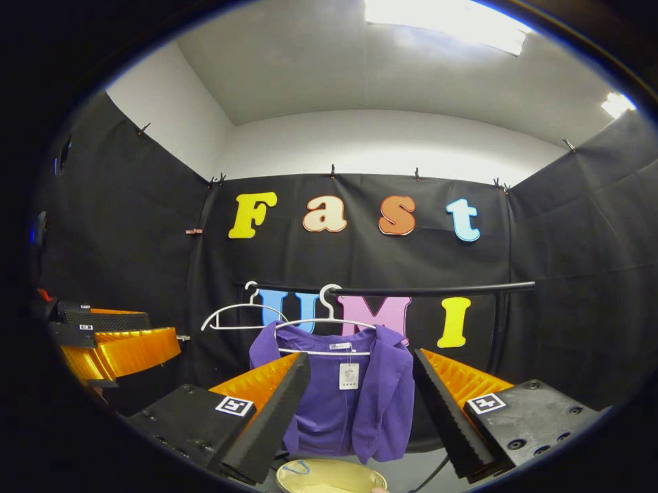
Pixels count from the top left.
Q: Can you tell if the spot at pixel 462,155 is closer to the camera than the spot at pixel 474,275?
A: No.
Q: What distance is the spot at pixel 182,231 from the camera at?
A: 1.08 meters.
Q: Check which of the spot at pixel 342,169 and the spot at pixel 181,309 is farther from the camera.
A: The spot at pixel 342,169.
Q: what depth is the spot at pixel 253,120 at
A: 2.14 meters.
